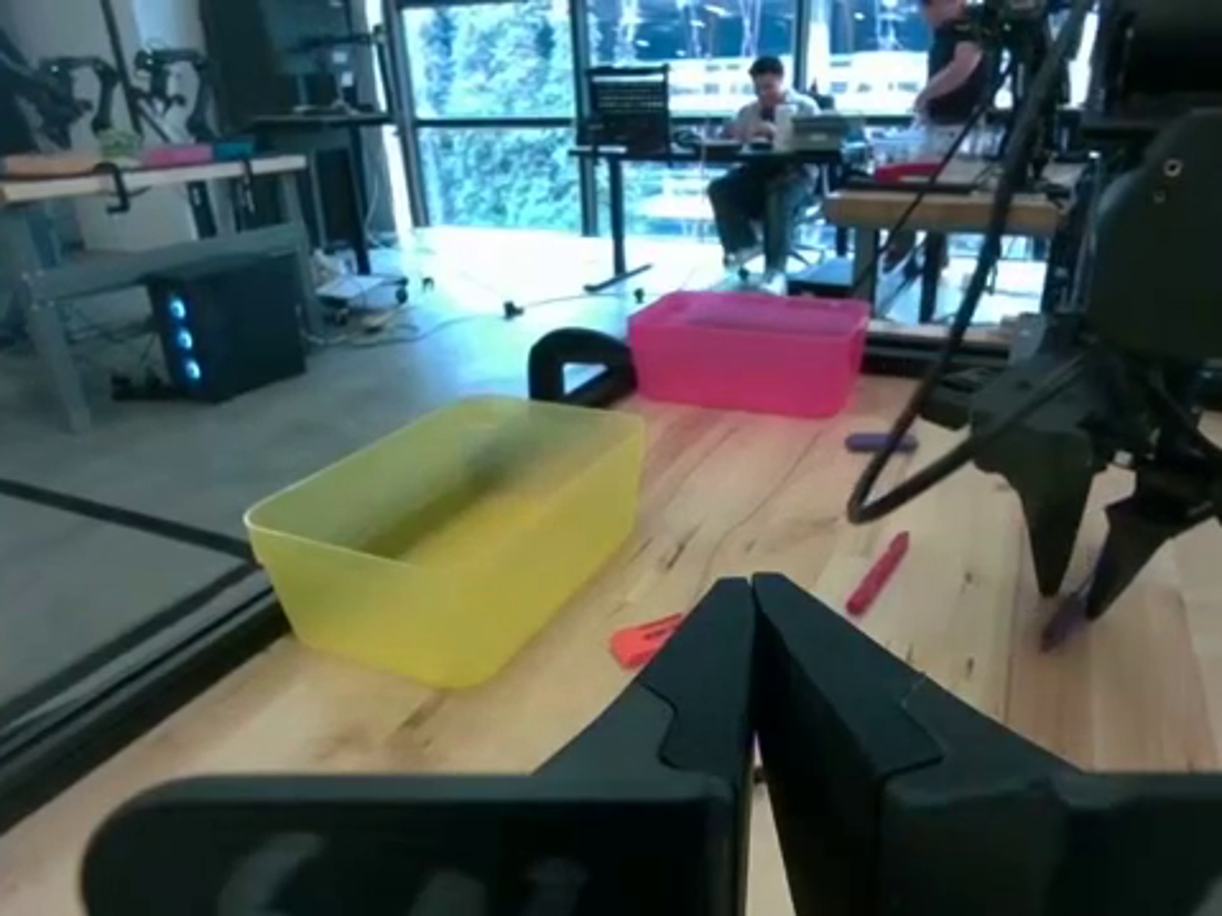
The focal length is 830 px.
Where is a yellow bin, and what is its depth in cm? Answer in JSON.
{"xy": [437, 539], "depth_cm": 47.5}
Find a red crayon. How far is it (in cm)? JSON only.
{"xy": [891, 560], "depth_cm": 44.8}
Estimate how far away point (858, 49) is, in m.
3.480
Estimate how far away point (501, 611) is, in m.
0.360
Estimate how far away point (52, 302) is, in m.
2.788
